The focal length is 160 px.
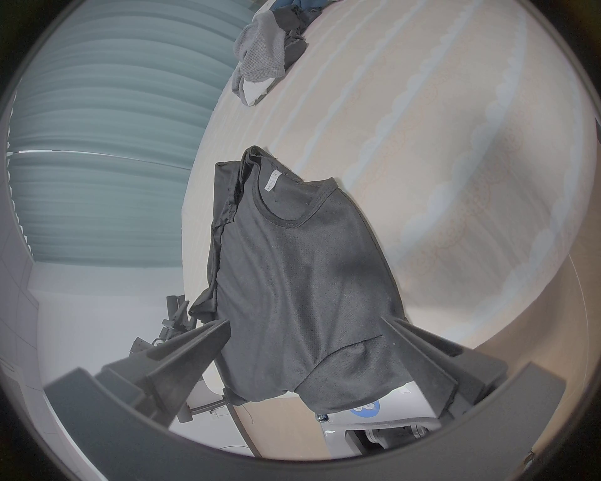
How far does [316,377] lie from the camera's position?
142 millimetres

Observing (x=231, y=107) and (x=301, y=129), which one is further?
(x=231, y=107)

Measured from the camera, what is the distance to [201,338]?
62mm

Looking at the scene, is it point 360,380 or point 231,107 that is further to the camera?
point 231,107

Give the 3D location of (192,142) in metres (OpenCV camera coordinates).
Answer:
(-0.965, -0.881, 1.163)

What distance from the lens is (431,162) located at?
0.299ft

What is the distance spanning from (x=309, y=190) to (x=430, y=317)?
0.160 meters

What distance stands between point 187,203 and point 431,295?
1.334m

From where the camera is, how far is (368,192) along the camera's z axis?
5.05 inches

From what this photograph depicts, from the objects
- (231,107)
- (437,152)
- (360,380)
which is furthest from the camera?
(231,107)

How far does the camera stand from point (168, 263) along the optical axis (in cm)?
206.4

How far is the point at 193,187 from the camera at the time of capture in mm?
821

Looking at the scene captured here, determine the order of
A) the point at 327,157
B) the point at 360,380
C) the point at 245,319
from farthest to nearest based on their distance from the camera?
the point at 245,319 → the point at 327,157 → the point at 360,380

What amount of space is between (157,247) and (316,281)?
2503 mm

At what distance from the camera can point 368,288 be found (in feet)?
0.400

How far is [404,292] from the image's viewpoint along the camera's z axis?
104mm

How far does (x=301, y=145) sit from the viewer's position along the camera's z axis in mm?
189

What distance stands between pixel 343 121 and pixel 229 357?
1.649 ft

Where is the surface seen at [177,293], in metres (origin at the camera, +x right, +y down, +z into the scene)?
(-1.818, 0.779, 1.993)

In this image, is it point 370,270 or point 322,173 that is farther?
point 322,173

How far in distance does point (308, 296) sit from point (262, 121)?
32.4 cm

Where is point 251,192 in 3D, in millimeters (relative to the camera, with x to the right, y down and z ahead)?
(-83, -83, 267)

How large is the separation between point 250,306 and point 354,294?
0.185m
